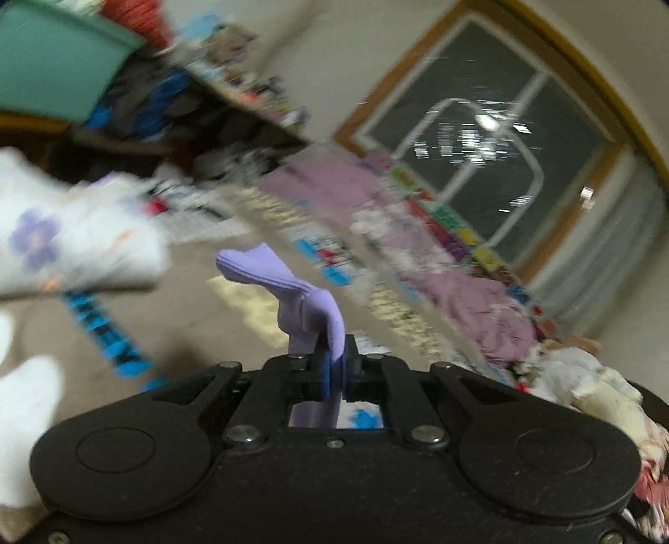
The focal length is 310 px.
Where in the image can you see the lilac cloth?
(301, 301)

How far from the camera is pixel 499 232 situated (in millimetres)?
1763

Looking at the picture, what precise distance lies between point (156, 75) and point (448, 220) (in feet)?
5.499

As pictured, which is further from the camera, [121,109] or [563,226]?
[563,226]

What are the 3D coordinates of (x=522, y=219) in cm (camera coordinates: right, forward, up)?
(121.9, 176.1, 34.0)

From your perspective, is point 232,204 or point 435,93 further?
point 435,93

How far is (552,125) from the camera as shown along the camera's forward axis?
1.563 m

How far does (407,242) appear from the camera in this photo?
1.571m

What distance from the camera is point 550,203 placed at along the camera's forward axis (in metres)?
1.691

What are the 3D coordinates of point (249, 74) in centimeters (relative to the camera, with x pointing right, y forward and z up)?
(-50.0, 149.2, 112.9)

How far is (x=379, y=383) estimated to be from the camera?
96 mm

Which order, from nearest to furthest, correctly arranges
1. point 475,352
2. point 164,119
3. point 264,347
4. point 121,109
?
point 264,347, point 121,109, point 164,119, point 475,352

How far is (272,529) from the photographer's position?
37mm

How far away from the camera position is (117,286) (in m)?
0.279

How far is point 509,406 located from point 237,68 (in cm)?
192.4

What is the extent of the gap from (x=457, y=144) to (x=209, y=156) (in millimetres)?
1502

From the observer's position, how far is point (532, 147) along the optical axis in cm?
163.0

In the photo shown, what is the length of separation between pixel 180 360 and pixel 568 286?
2.191 meters
